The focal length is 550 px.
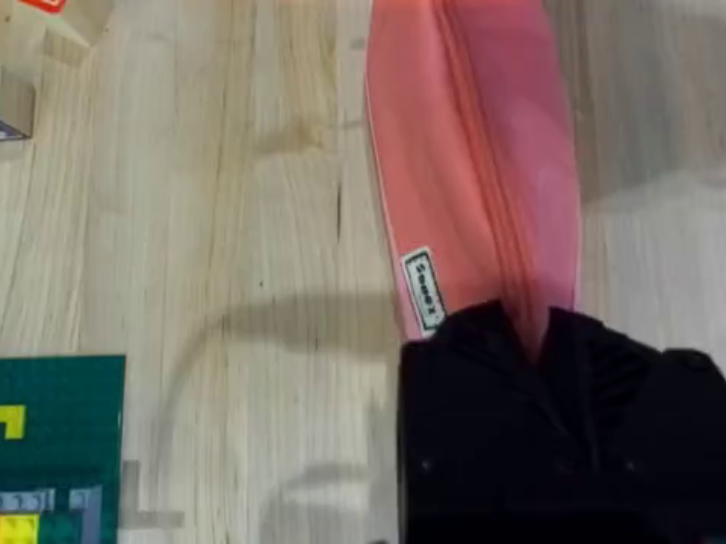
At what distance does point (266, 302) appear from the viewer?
0.288 m

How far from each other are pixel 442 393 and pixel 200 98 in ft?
0.780

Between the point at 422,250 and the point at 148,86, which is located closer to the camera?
the point at 422,250

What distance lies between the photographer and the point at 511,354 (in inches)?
6.47

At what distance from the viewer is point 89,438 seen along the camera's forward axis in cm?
28.2

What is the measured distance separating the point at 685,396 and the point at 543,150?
0.097 meters

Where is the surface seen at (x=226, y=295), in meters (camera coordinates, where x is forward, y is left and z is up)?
(0.290, 0.071, -0.012)

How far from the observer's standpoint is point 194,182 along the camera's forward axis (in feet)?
0.993

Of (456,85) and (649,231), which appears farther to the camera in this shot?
(649,231)

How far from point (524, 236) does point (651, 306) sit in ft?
0.418

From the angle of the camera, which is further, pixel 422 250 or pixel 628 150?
pixel 628 150

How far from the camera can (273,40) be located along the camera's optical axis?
1.023ft

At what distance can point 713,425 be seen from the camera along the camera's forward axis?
129 mm

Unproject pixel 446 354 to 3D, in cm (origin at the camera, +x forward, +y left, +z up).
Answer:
(15.6, -2.4, -2.3)

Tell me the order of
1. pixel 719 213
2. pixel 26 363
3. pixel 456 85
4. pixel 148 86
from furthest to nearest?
pixel 148 86 → pixel 26 363 → pixel 719 213 → pixel 456 85

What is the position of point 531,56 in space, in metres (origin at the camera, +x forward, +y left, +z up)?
(0.207, -0.064, 0.081)

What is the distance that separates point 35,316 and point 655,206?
1.078 ft

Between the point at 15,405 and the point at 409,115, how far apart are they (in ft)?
0.806

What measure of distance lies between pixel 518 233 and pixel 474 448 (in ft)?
0.268

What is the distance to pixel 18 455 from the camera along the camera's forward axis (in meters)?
0.282

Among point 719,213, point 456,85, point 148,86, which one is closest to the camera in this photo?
point 456,85

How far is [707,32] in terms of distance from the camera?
28.8 cm

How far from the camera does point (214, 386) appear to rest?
283 millimetres
